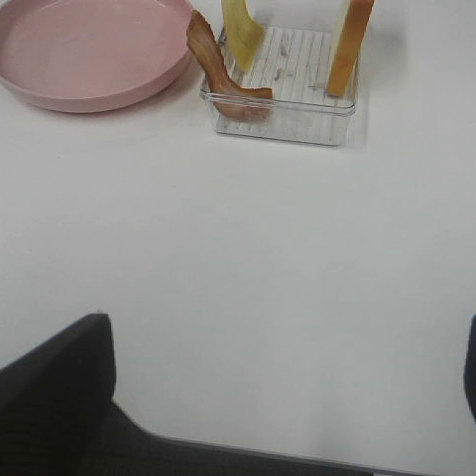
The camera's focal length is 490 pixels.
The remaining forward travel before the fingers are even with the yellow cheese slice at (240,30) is 42.0 centimetres.
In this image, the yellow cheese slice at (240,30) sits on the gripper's left.
